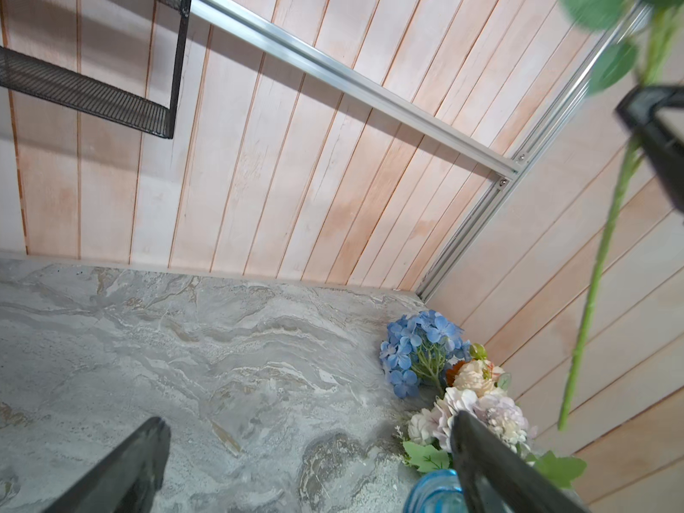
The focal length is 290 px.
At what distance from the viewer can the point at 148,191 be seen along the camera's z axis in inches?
17.06

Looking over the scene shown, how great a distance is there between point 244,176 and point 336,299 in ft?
1.047

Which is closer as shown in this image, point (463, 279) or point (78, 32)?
point (78, 32)

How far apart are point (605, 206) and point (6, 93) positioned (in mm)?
983

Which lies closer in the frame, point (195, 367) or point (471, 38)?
point (195, 367)

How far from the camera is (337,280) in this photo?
74.5 cm

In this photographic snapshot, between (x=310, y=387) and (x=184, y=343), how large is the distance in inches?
7.78

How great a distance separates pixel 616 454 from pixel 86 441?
2.776 ft

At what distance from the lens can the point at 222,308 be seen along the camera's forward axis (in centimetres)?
47.1

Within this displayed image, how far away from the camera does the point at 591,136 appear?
0.664 m

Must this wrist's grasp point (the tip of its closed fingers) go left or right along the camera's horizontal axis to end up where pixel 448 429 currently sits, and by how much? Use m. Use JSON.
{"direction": "right", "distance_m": 0.142}

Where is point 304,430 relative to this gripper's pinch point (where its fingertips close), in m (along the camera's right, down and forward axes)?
(-0.041, 0.168, 0.290)

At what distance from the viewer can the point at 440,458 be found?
15.20 inches

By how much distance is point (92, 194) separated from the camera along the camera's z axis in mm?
397

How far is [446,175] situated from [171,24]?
0.594m

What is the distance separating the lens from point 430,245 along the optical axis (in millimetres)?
837

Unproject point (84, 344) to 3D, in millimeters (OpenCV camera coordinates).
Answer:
(-324, 103, 321)

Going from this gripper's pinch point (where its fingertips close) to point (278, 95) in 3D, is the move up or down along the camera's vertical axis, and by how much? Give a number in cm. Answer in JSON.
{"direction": "up", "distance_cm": 29.2}

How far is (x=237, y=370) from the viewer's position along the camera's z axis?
0.400 meters

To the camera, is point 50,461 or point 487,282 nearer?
point 50,461

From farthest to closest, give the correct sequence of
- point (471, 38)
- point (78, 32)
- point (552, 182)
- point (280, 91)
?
point (552, 182)
point (471, 38)
point (280, 91)
point (78, 32)

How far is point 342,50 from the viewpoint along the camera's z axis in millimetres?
463

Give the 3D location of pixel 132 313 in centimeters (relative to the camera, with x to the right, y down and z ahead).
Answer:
(-30.8, 7.9, 38.5)

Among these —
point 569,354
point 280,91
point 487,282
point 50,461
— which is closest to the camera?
point 50,461

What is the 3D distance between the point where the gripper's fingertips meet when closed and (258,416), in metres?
0.323

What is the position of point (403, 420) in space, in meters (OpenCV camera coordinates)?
(0.098, 0.253, 0.482)

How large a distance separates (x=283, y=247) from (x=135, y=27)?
39.5 cm
